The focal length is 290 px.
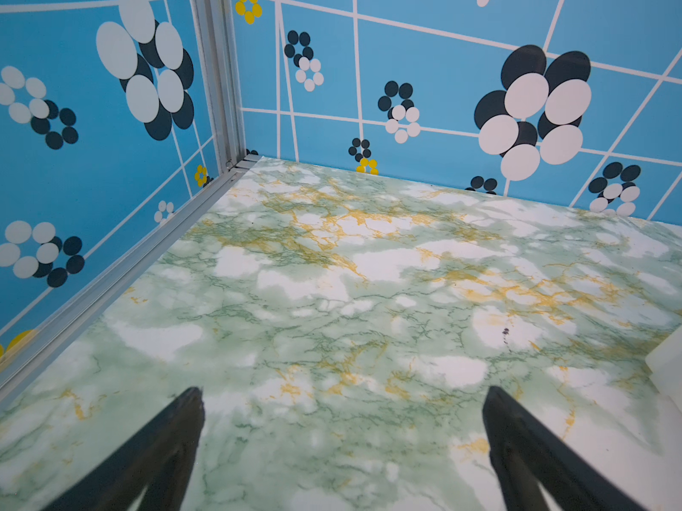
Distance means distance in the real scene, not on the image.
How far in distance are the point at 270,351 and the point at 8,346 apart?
0.209 meters

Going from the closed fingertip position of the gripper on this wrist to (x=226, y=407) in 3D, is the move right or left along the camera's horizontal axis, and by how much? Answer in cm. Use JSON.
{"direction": "left", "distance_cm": 6.9}

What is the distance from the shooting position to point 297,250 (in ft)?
0.956

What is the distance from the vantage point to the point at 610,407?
20.7 centimetres

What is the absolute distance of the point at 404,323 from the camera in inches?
9.49

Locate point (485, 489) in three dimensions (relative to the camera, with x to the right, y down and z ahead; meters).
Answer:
(0.080, 0.121, 0.166)

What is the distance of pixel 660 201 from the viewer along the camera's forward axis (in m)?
0.444

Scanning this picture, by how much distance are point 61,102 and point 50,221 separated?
9.3 cm

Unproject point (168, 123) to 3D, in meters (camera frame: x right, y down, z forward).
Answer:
(-0.211, -0.152, 0.340)

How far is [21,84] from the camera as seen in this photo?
201 mm

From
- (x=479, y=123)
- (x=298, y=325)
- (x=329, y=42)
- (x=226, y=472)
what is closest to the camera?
(x=226, y=472)

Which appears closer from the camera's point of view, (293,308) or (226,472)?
(226,472)

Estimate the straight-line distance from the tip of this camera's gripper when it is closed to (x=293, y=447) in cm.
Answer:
9.9

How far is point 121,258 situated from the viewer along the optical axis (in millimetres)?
315

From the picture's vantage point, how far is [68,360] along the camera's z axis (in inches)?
7.61

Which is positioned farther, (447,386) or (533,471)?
(447,386)

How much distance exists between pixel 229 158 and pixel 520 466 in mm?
486

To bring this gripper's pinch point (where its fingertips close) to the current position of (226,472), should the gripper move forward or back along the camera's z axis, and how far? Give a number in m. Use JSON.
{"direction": "forward", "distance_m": 0.064}

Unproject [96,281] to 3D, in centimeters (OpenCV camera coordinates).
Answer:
(-24.8, 2.4, 29.0)

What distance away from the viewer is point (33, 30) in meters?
0.201

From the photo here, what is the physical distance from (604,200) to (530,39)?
10.68 inches

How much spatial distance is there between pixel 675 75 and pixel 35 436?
696mm

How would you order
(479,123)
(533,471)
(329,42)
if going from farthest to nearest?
(479,123) > (329,42) > (533,471)

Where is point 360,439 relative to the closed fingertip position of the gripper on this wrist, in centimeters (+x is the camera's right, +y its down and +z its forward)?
(1.4, 5.7, 8.1)

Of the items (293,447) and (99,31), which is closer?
(293,447)

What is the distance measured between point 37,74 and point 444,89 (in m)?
0.430

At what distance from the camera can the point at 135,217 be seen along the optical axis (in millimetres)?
322
